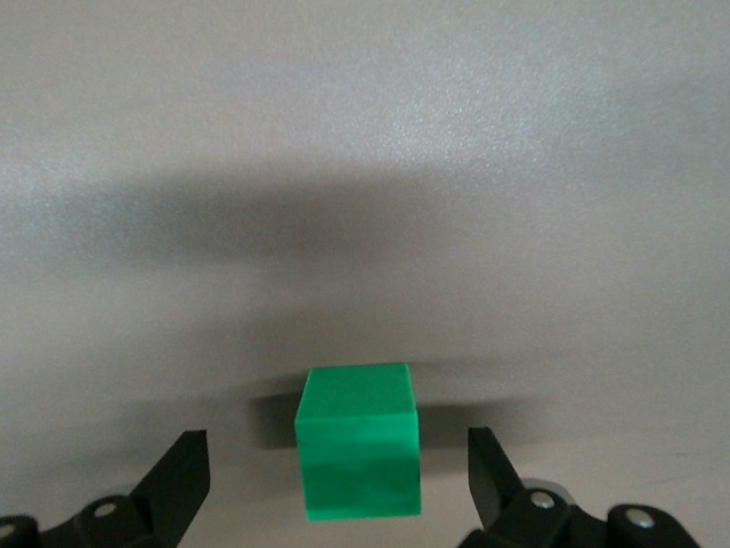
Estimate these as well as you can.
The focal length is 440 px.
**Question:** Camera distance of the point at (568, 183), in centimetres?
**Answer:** approximately 13.8 centimetres

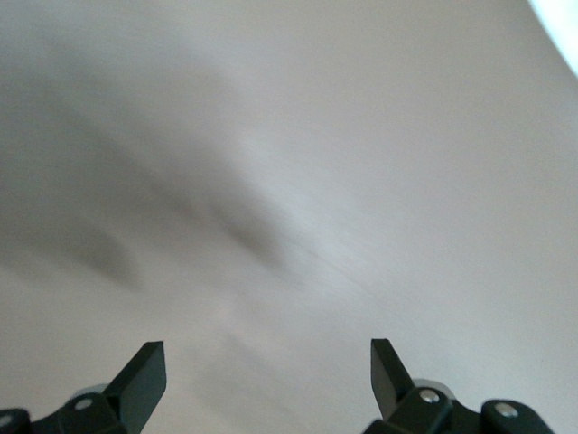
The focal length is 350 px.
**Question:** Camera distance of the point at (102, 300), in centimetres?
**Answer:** approximately 20.4 centimetres

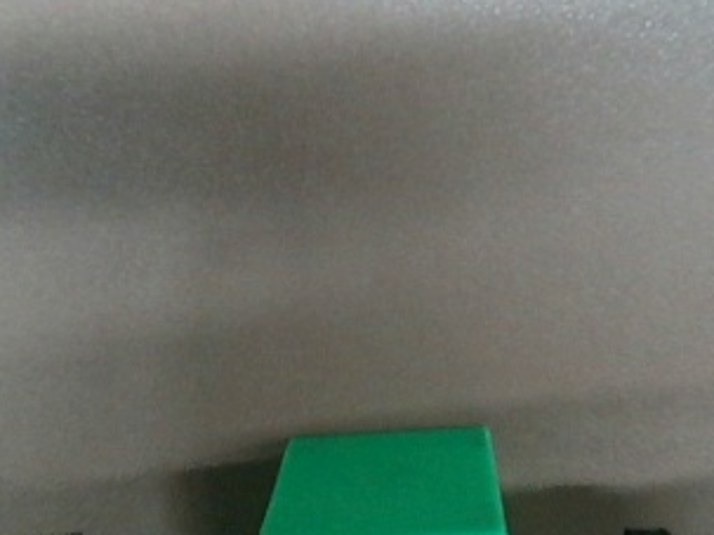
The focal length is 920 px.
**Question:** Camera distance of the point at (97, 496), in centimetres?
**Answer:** approximately 16.3 centimetres

